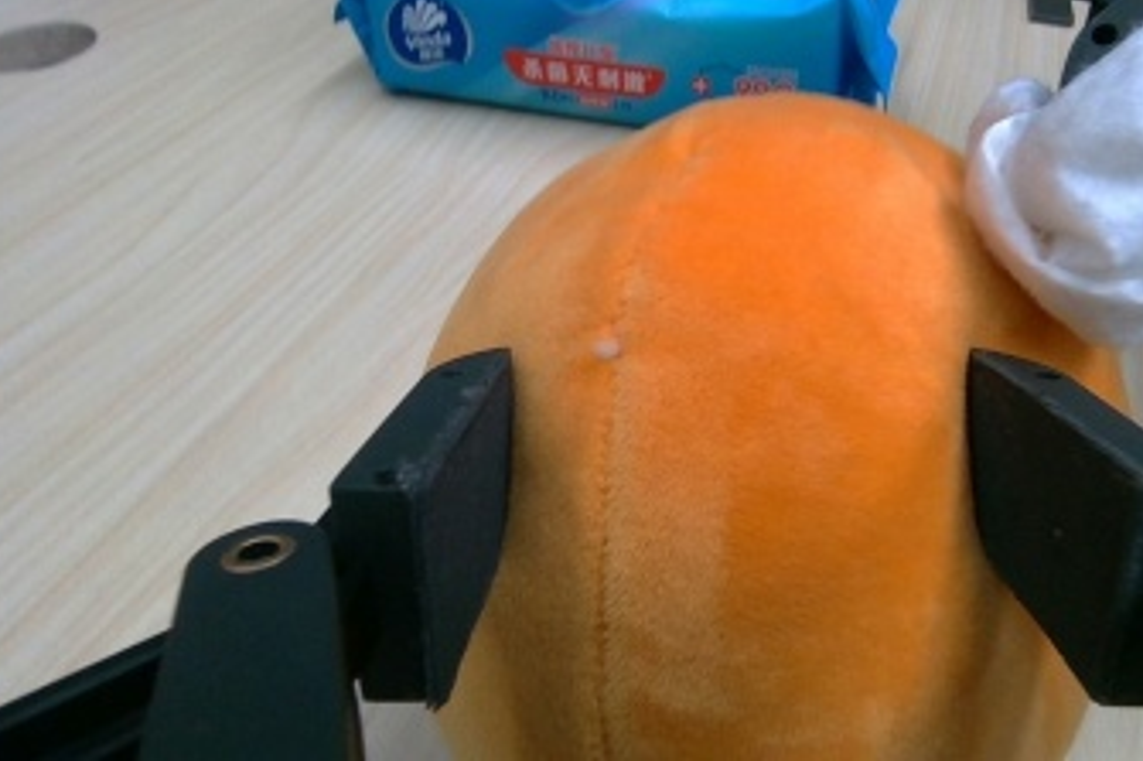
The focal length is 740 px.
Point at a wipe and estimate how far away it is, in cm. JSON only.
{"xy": [609, 32], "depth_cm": 26.0}
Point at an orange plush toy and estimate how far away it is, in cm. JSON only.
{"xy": [738, 291], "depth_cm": 8.5}
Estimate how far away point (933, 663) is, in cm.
8.0
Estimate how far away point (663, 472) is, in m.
0.08
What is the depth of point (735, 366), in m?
0.08
